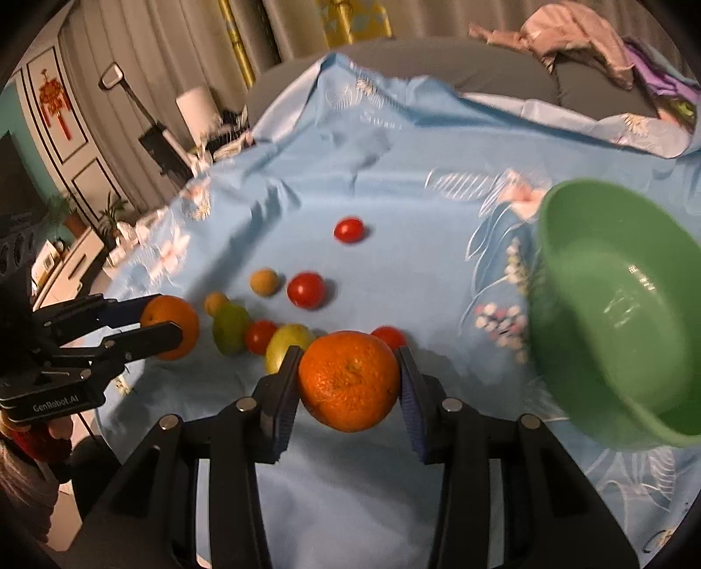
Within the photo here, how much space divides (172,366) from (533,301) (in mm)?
273

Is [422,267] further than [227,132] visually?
No

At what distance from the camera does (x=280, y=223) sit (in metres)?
0.315

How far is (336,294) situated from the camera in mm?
225

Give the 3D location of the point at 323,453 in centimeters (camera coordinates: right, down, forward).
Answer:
(-1.7, 9.9, 13.7)

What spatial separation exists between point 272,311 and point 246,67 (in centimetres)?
114.8

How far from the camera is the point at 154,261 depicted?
0.342 m

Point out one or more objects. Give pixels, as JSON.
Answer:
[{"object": "tilted green plastic bowl", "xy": [614, 315]}]

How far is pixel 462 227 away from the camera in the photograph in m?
0.241

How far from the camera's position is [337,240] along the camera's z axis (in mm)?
268

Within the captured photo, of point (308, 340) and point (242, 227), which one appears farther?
point (242, 227)

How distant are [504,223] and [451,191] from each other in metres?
0.082

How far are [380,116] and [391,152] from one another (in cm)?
18.3

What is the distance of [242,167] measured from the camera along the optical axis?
443 millimetres

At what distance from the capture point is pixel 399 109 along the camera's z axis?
0.439 meters

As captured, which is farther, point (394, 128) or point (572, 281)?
point (394, 128)

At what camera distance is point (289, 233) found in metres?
0.295

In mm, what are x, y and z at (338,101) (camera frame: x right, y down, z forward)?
(-29, -386, 463)
